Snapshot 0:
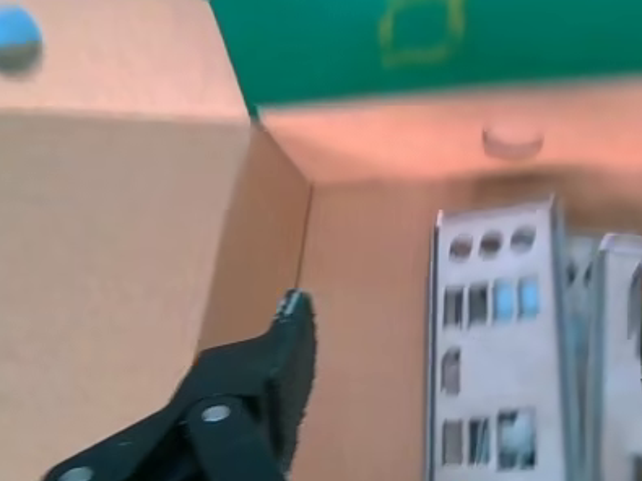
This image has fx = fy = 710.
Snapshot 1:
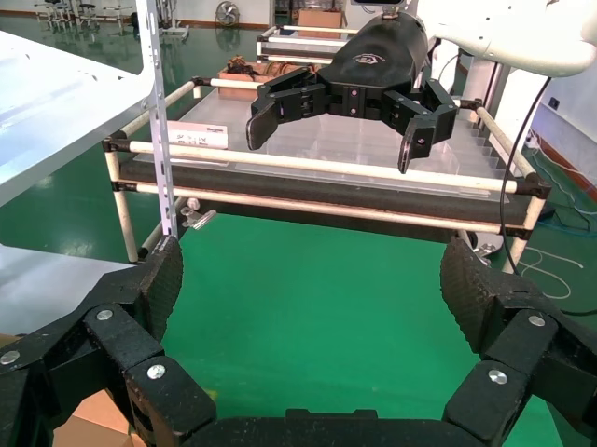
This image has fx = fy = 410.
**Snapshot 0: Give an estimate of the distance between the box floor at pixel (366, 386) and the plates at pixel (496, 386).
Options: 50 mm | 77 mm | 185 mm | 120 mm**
50 mm

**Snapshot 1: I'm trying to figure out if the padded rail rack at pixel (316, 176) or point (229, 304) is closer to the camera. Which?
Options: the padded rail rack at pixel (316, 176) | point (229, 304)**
point (229, 304)

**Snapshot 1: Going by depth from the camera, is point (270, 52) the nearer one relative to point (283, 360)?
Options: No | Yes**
No

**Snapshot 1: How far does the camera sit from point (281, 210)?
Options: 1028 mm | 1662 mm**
1028 mm

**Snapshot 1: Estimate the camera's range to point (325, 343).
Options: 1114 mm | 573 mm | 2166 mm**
573 mm

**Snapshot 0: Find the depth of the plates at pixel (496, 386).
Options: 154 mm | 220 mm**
220 mm

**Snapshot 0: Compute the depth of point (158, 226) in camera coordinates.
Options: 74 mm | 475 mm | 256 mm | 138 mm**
256 mm

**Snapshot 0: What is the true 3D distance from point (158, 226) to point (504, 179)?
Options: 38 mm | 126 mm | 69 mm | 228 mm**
126 mm

